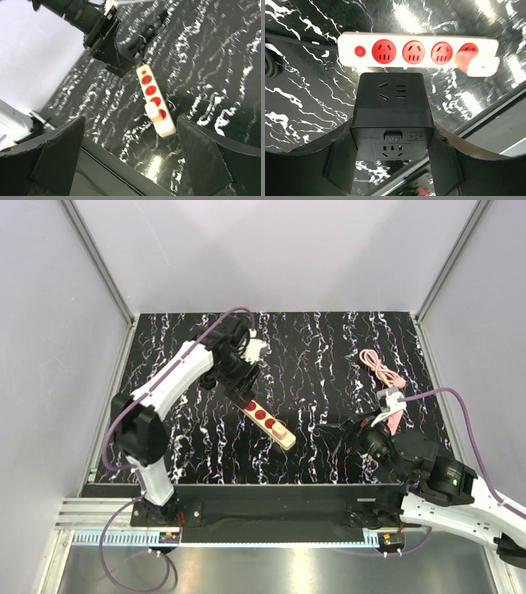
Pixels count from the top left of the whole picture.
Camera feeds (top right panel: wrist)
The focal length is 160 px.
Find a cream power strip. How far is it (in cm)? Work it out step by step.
Location: (418, 51)
Opposite edges: (338, 49), (498, 58)
Size in the image = √((498 − 338)² + (58 − 49)²) = 160 px
Real size ≈ 22.5 cm
Depth = focal length × real size / size in the image = 160 × 22.5 / 160 = 22.5 cm
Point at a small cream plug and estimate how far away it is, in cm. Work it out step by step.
Location: (477, 65)
Opposite edges: (473, 76), (478, 56)
Size in the image = √((478 − 473)² + (76 − 56)²) = 21 px
Real size ≈ 2.8 cm
Depth = focal length × real size / size in the image = 160 × 2.8 / 21 = 21.3 cm
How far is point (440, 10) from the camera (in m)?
0.245
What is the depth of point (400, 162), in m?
0.397
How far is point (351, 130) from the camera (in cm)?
11.0
